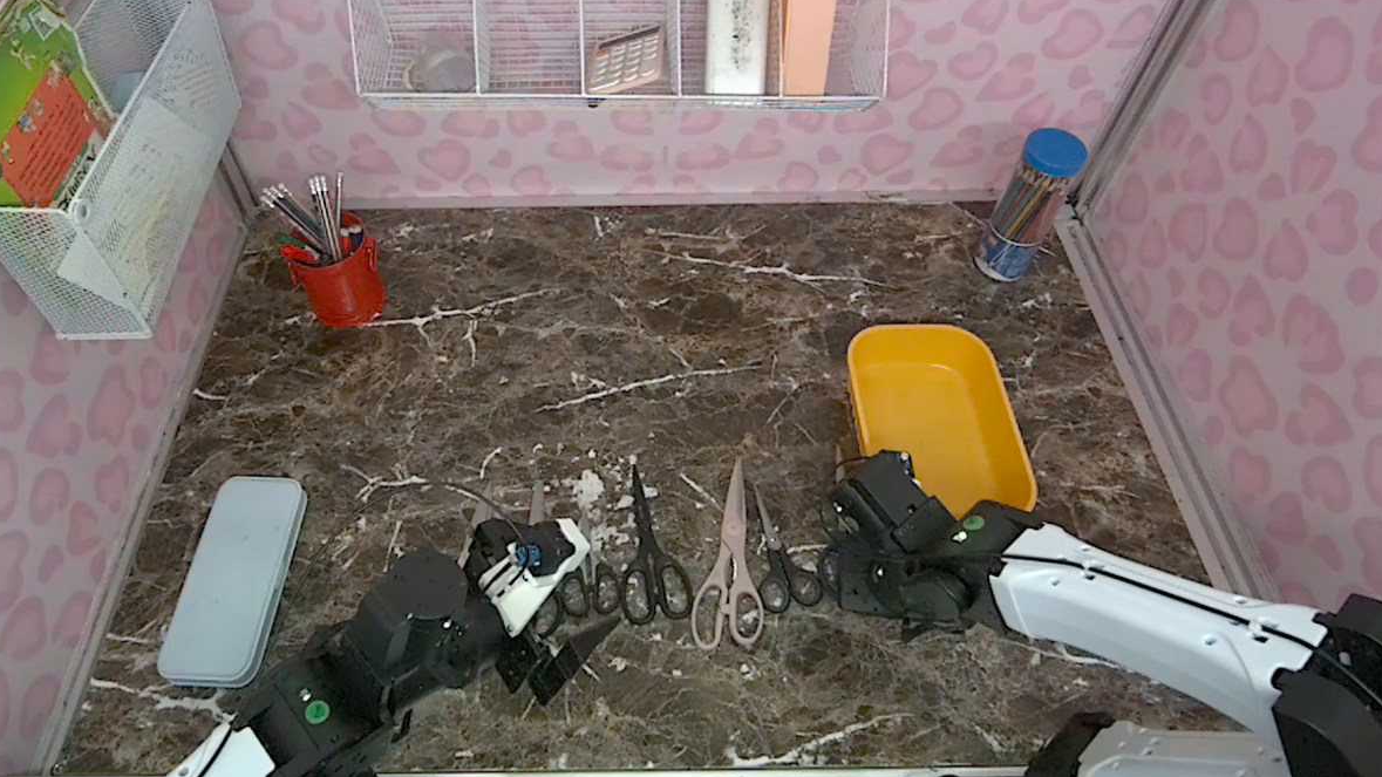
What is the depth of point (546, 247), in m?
1.188
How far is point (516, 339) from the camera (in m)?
1.090
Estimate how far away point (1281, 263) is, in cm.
92.4
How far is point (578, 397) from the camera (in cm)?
102.9
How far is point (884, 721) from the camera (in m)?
0.809
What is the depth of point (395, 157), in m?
1.225
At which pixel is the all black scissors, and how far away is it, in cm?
(655, 581), 89.2 cm
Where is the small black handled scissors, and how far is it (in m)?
(586, 590), 0.890 m
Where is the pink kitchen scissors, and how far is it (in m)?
(729, 595), 0.874 m
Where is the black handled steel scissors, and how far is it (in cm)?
(540, 530), 65.4 cm
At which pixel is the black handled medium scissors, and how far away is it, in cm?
(784, 581), 89.2 cm
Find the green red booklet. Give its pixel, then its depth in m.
(24, 118), 0.734 m
